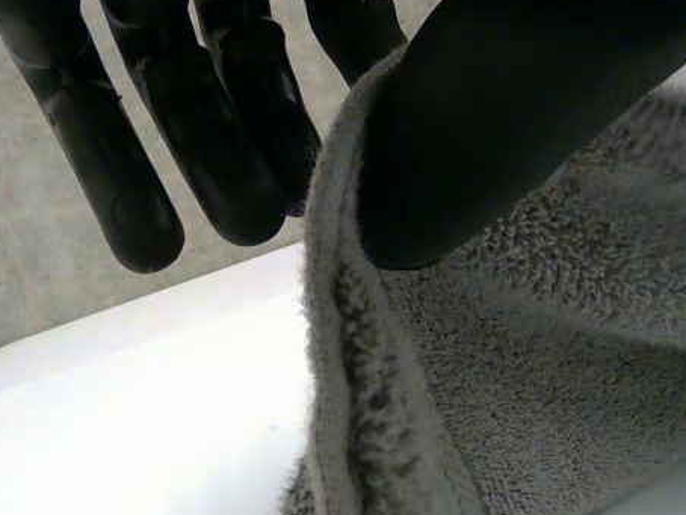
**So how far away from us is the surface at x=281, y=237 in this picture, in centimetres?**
About 70 centimetres from the camera.

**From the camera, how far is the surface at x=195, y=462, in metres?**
0.32 metres, roughly.

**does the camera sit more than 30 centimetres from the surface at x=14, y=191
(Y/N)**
Y

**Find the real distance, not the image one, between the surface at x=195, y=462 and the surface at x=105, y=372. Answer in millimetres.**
It comes to 200 millimetres.

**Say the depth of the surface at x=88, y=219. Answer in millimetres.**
Somewhere near 645 millimetres.

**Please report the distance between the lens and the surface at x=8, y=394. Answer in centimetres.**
About 50 centimetres.

